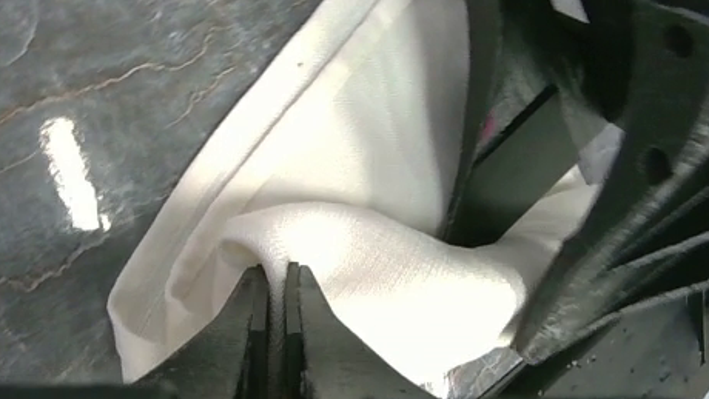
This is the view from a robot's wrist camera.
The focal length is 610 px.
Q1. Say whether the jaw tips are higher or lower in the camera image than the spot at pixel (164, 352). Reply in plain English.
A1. The jaw tips are higher in the camera image.

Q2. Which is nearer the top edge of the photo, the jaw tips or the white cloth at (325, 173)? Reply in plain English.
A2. The white cloth at (325, 173) is nearer the top of the photo than the jaw tips.

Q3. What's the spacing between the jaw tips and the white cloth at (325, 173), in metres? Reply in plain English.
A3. 0.052m from the fingertips.

